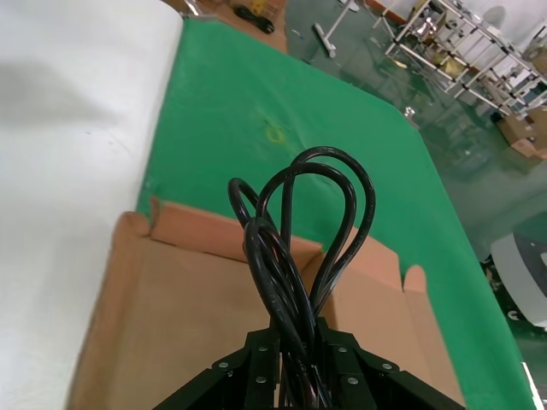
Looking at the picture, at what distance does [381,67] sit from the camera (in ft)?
11.903

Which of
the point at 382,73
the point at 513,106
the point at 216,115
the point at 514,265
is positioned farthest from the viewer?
the point at 513,106

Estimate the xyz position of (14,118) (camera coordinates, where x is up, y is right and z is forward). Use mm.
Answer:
(92, -272, 345)

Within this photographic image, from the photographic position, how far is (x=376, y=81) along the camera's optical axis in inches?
131.10

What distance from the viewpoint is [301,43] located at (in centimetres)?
305.8

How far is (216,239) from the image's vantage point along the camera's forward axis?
0.338m

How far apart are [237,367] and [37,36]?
512 mm

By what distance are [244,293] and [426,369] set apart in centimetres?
25.2

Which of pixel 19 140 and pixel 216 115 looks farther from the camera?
pixel 216 115

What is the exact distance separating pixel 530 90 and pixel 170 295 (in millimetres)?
5798

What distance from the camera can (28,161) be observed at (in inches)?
12.80

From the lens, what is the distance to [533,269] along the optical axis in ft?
5.992

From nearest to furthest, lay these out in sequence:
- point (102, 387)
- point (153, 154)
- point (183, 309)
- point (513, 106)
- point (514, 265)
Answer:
point (102, 387) < point (183, 309) < point (153, 154) < point (514, 265) < point (513, 106)

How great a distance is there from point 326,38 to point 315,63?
516 millimetres

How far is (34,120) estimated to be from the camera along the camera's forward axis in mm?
355

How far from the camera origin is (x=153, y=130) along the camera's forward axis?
427 millimetres

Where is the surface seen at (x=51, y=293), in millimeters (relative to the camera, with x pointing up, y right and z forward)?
(-71, -183, 271)

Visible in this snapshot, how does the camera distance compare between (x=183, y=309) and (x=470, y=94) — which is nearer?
(x=183, y=309)

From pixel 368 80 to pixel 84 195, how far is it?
3.353 meters

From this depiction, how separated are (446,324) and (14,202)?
543 millimetres

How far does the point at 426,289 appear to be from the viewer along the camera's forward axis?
49.7 centimetres

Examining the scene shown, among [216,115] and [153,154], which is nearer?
[153,154]

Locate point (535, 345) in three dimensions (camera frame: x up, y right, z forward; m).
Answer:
(-0.772, 1.447, 1.843)
